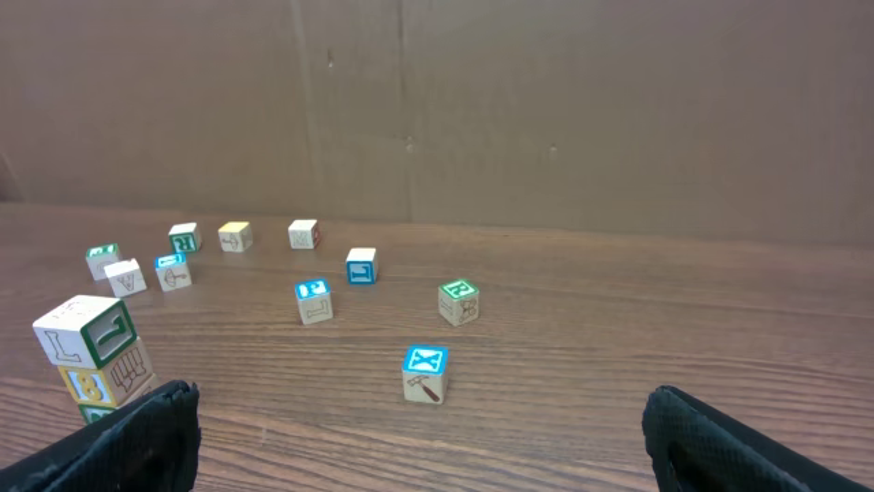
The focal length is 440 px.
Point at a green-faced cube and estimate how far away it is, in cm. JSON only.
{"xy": [456, 293], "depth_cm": 41.8}
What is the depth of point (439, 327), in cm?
42.1
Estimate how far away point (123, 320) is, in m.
0.259
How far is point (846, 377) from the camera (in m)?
0.347
